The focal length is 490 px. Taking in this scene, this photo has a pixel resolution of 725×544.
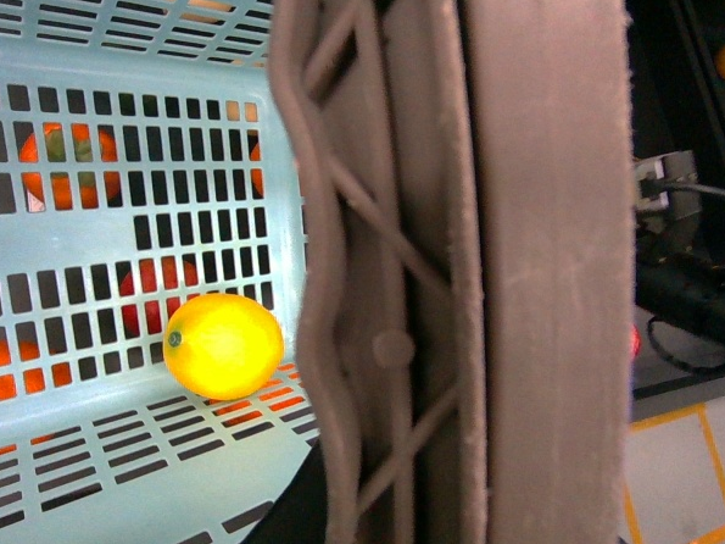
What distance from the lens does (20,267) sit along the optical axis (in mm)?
263

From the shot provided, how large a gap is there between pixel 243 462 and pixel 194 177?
0.599ft

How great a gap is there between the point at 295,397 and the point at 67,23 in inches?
9.05

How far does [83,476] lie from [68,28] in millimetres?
219

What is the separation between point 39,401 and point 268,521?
0.266m

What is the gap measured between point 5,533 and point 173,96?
0.249 metres

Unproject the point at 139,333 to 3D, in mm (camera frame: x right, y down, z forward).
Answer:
(-140, 39, 304)

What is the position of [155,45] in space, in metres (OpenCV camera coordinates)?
(-0.112, -0.122, 0.262)

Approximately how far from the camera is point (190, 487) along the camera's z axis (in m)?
0.232

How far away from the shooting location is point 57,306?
0.921 ft

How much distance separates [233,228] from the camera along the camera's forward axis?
334mm

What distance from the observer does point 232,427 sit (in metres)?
0.275

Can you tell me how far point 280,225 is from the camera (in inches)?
13.68

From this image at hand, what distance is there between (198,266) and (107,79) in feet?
0.395

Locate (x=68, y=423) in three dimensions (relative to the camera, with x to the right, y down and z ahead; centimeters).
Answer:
(-17.3, 9.0, 28.3)

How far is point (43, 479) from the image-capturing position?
238 mm

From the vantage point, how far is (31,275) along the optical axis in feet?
0.894

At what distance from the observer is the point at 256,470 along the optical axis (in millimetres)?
244
